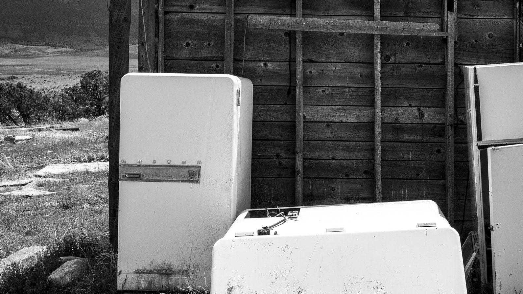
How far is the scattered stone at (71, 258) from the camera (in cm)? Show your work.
Edge pixels: (59, 262), (85, 258)
Physical size ≈ 25.0 cm
Size in pixels = sqrt((85 - 59)^2 + (262 - 258)^2) = 26 px
Focal length ≈ 520 px
Distance from the camera = focal length * physical size / size in pixels = 520 * 25.0 / 26 = 500.0 cm
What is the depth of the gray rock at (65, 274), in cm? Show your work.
Edge pixels: (53, 285), (86, 258)
Physical size ≈ 37.7 cm
Size in pixels = sqrt((86 - 53)^2 + (285 - 258)^2) = 43 px
Distance from the camera = focal length * physical size / size in pixels = 520 * 37.7 / 43 = 455.9 cm
